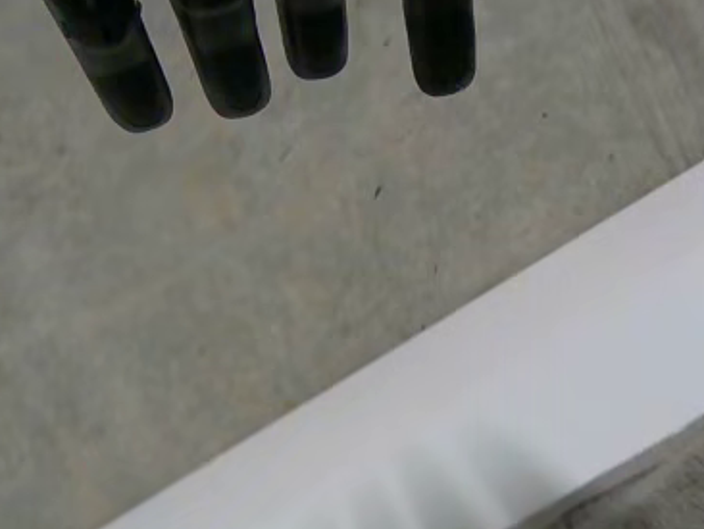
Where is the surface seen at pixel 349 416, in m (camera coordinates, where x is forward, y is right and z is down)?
(0.452, -0.001, 0.091)

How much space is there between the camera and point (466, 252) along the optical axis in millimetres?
530

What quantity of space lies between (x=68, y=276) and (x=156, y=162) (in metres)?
0.091

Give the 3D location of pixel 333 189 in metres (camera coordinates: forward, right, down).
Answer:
(0.518, -0.010, -0.050)

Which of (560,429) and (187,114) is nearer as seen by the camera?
(560,429)

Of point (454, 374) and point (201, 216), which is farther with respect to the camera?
point (201, 216)

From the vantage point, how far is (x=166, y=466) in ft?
1.714

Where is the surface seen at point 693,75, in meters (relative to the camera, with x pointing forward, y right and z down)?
(0.535, 0.251, -0.140)

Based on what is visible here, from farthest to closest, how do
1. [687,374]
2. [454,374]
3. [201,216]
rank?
1. [201,216]
2. [454,374]
3. [687,374]

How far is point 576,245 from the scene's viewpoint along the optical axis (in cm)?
51.4

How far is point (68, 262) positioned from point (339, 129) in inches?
7.57

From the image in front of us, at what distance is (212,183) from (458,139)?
0.167 m

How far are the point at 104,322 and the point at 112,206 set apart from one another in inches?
2.93

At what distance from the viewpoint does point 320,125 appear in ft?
1.685

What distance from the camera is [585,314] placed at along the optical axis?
1.269 ft

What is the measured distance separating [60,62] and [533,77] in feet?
0.996

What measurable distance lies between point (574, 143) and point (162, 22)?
283 millimetres

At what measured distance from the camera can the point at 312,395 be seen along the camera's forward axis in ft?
1.731

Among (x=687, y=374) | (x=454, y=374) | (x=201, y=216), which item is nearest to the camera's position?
(x=687, y=374)

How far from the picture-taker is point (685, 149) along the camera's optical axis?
539 mm

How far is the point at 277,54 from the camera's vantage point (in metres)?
0.506

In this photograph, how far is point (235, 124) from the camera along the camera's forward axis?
0.509m

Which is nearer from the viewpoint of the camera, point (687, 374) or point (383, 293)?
point (687, 374)
